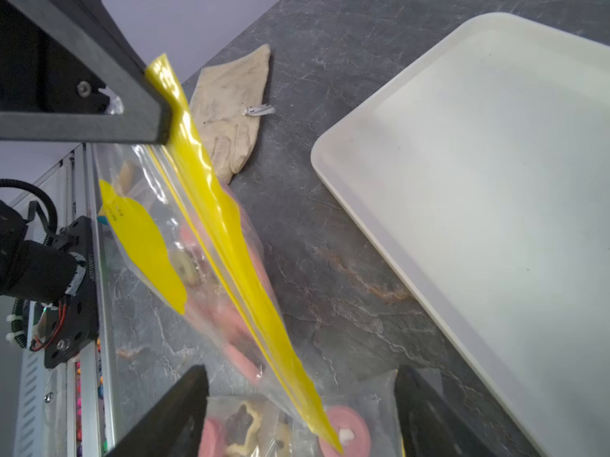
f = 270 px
Relative to the gripper, where exactly is the beige glove located at (233, 107): left/right, above/below, ahead/behind? Use a full sentence.
Answer:
For the jaws to reach the beige glove located at (233, 107), they need to travel 9.5 cm to the left, 6.6 cm up and 34.8 cm forward.
Distance the end effector must still advance to draw even with the yellow zip strip located at (228, 246)? Use a full sentence.
Answer:
Depth-wise, along the approach, the yellow zip strip located at (228, 246) lies in front of the fingers by 1.9 cm.
to point at the yellow zip strip located at (228, 246) how must the gripper move in left right and up down
Use a full sentence.
Answer:
Lining up the fingers on the yellow zip strip located at (228, 246) means moving them 2.5 cm to the left and 4.1 cm up.
